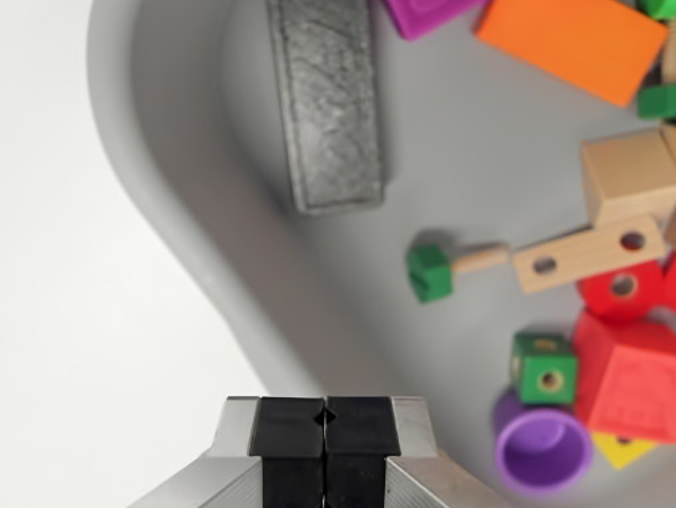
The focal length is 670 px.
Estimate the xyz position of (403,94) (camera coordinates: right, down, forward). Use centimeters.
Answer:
(3.7, -9.0, 37.9)

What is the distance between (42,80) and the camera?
38.2 centimetres

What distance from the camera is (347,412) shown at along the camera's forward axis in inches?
4.47

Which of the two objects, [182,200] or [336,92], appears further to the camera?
[336,92]

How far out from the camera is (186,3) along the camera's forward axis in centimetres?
29.5

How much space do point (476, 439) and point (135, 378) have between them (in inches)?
9.02

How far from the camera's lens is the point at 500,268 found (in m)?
0.414

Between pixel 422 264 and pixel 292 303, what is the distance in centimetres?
8.9

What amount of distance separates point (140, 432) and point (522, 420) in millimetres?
248

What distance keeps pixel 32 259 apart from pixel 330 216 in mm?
185

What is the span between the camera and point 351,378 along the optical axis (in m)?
0.357

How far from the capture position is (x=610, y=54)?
35.4 centimetres

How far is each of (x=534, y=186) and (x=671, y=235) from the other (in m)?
0.087

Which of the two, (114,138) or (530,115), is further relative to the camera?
(530,115)

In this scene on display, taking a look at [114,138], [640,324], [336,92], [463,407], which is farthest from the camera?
[463,407]

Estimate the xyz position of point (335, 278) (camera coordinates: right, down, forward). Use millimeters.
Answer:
(-2, 14, 405)

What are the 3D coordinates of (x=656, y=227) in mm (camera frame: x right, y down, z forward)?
(183, -15, 387)

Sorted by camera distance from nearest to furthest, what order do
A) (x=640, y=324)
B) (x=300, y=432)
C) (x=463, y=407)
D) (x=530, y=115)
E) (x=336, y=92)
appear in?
(x=300, y=432) < (x=336, y=92) < (x=530, y=115) < (x=640, y=324) < (x=463, y=407)

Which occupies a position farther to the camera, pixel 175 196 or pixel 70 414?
pixel 70 414

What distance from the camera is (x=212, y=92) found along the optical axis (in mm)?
360

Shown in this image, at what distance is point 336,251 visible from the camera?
0.403 metres

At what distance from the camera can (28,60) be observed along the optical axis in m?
0.379

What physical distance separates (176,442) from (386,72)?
0.278 m
